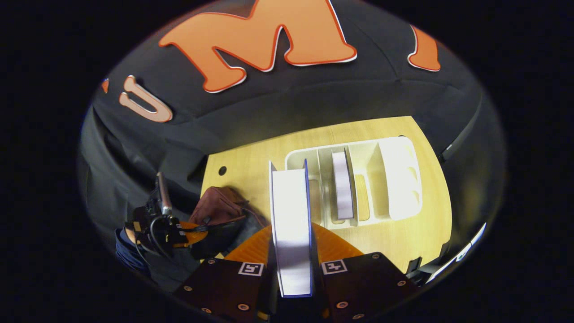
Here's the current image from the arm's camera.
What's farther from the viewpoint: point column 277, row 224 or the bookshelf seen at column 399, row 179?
bookshelf seen at column 399, row 179
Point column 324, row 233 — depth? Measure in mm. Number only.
115
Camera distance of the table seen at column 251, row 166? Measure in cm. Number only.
61.7
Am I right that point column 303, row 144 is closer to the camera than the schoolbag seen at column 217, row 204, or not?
no
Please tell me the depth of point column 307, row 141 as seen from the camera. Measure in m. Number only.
0.589
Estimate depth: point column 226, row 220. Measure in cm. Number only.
45.3
